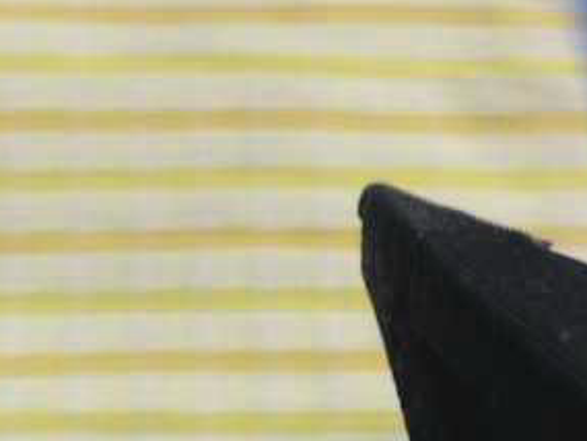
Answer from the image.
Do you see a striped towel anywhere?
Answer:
yep
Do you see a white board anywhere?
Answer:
nope
